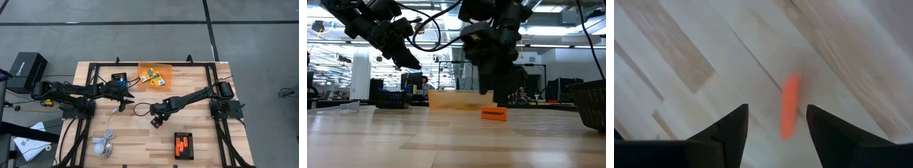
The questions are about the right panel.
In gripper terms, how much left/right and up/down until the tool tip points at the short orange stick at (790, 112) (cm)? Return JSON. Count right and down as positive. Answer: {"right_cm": 1.5, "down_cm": 2.1}
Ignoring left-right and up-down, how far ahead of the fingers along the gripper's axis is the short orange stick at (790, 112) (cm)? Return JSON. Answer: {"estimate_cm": 3.2}
